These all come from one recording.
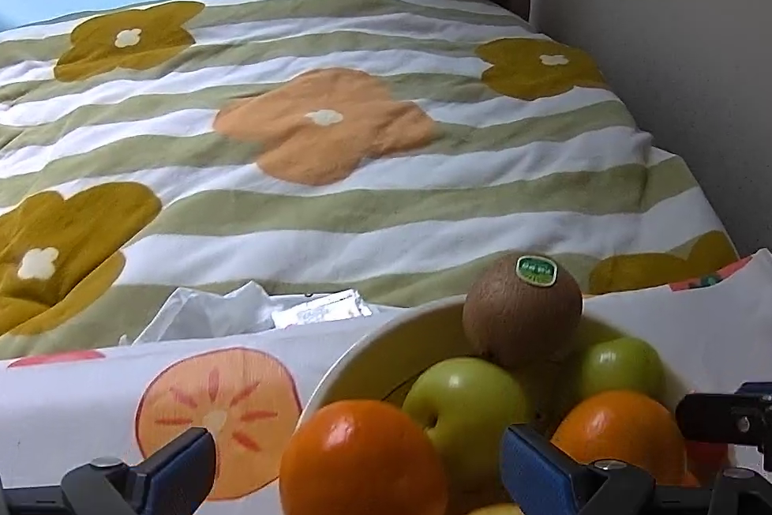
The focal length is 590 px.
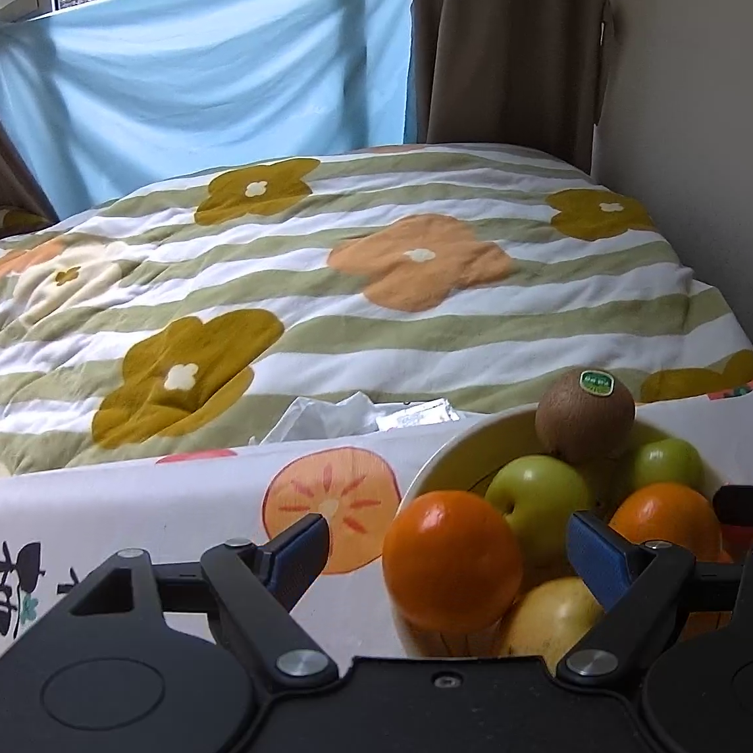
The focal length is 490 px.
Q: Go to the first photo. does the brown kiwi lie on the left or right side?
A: Right
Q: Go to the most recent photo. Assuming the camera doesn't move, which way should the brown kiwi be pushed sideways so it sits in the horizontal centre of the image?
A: Left
